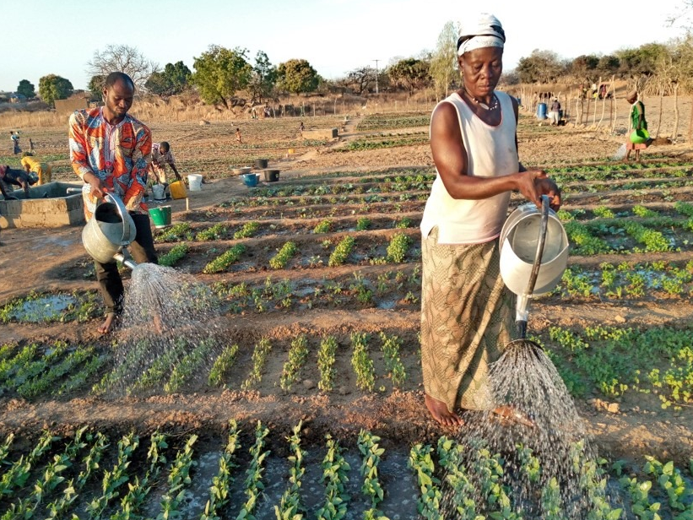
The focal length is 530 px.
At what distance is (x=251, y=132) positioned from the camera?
27555 mm

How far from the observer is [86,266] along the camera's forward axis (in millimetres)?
6632

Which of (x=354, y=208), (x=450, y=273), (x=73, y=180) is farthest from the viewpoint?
(x=73, y=180)

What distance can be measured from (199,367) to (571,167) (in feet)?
33.2

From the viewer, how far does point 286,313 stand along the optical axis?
4.81m

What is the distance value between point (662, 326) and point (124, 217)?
406 centimetres

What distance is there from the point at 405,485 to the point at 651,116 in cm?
2520

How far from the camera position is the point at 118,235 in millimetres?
3778

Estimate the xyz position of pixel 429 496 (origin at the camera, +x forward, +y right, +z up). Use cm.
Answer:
(246, 39, -111)

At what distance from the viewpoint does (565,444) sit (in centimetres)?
269

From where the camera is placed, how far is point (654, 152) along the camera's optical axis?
518 inches

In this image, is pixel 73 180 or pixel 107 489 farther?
pixel 73 180

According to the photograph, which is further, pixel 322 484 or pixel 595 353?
pixel 595 353

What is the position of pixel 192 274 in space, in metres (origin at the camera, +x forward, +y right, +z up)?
(6.13, -1.81, -0.17)

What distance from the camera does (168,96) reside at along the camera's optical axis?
51822 millimetres

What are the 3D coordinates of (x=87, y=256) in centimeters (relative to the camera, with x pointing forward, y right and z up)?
(703, -348, 5)

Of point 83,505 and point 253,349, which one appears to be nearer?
point 83,505

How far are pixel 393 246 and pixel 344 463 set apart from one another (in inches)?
152

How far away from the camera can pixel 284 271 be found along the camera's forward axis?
6022mm

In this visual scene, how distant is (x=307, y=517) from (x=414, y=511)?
0.51m

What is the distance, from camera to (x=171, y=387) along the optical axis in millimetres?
3615

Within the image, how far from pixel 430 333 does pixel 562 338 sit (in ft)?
5.47

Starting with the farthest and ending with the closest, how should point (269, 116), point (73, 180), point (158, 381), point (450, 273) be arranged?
point (269, 116)
point (73, 180)
point (158, 381)
point (450, 273)
